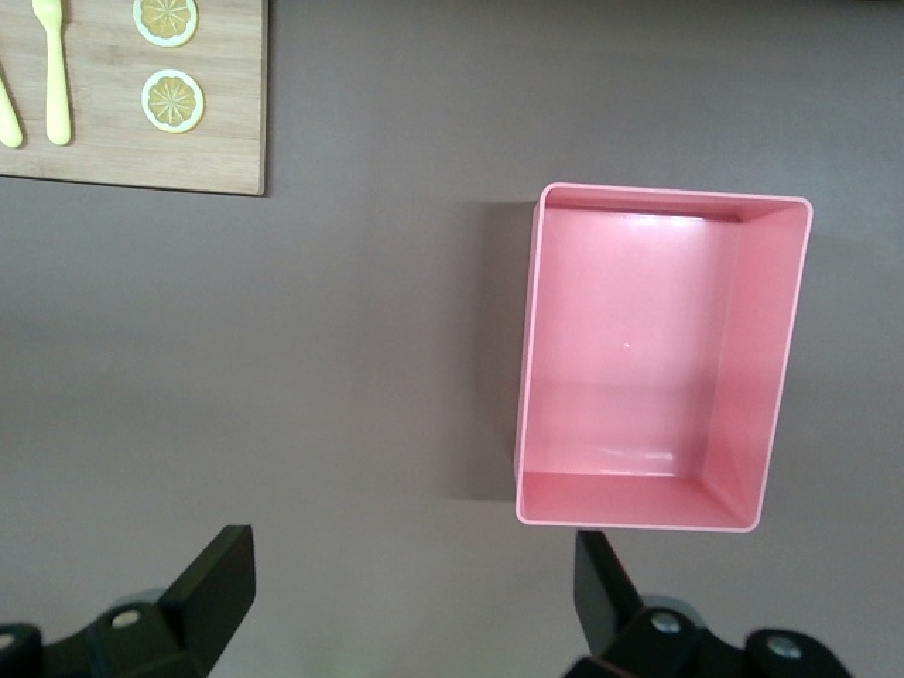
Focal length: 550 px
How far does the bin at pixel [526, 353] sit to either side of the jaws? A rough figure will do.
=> Right: 3 in.
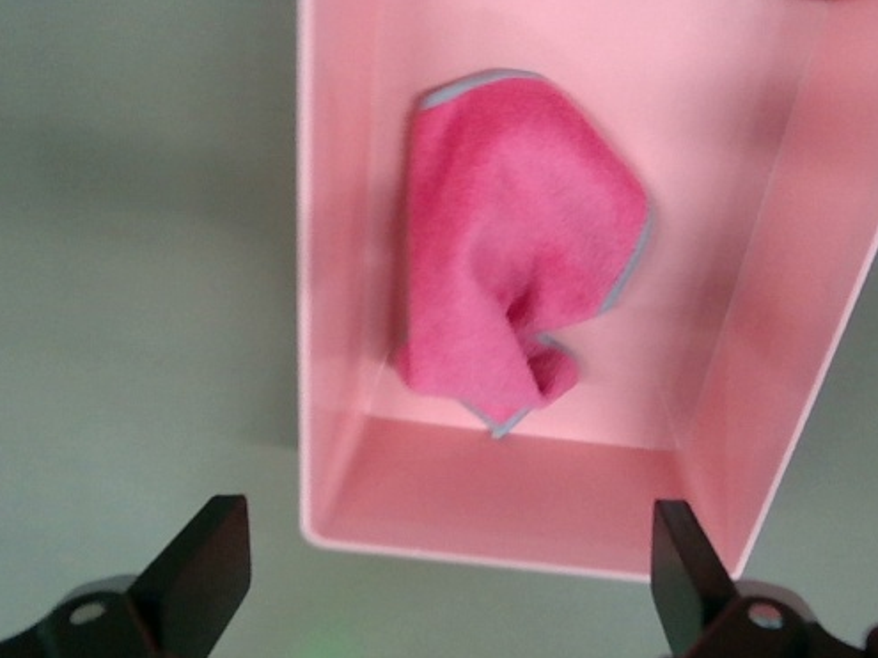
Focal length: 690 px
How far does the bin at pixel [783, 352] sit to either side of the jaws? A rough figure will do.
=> Right: 6 in.
